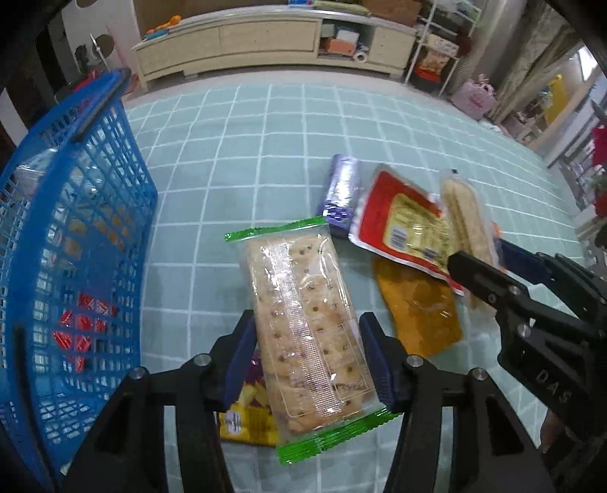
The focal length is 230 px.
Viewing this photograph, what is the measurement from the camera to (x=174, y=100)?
0.236 m

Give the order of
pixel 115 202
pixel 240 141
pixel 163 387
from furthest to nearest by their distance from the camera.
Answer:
pixel 240 141 → pixel 115 202 → pixel 163 387

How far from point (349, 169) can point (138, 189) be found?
0.189m

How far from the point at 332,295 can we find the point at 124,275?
0.153 meters

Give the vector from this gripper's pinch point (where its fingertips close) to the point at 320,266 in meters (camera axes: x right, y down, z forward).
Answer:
(0.007, -0.029, -0.004)

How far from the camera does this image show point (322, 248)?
0.134 m

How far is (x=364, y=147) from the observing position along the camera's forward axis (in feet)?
0.714

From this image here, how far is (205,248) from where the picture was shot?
0.537 ft

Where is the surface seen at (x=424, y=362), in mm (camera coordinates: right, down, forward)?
(42, 39, 70)

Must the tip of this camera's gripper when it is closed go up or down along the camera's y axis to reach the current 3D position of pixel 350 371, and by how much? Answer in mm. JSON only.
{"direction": "down", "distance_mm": 20}

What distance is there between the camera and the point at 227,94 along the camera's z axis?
24.1cm

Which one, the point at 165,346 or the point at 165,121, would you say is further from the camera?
the point at 165,121

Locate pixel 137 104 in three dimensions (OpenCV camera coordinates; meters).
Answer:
(-1.027, -0.908, 0.896)

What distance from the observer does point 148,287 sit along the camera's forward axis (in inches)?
5.81

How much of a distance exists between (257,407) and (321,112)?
29.0 centimetres

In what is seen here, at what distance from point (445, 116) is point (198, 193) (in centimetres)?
36.8

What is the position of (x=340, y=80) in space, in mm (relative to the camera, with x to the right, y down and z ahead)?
(181, -968, 1018)

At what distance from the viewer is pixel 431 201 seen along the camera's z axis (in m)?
0.191

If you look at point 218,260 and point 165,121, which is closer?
point 218,260

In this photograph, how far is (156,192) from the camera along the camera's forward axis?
178 mm

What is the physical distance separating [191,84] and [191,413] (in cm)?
151.1

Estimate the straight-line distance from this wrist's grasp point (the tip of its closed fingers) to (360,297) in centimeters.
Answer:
4.8

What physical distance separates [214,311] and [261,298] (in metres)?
0.058

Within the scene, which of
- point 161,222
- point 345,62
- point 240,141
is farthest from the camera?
point 345,62

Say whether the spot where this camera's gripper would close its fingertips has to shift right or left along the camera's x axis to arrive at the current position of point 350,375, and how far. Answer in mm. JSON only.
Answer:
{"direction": "right", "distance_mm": 21}

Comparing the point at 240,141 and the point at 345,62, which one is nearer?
the point at 240,141

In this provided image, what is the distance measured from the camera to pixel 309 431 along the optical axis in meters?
0.086
